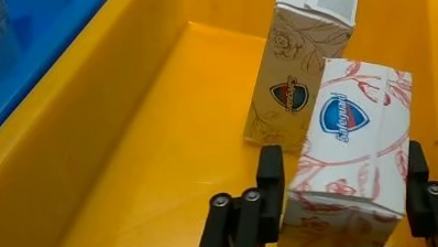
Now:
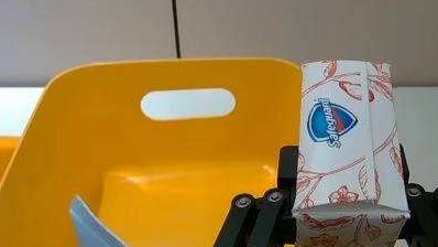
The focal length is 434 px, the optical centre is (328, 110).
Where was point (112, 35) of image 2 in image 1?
out of view
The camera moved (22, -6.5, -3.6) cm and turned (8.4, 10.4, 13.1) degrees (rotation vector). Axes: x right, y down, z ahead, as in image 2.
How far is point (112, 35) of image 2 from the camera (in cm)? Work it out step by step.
In image 1: out of view, so can't triangulate
Depth ≈ 44.3 cm
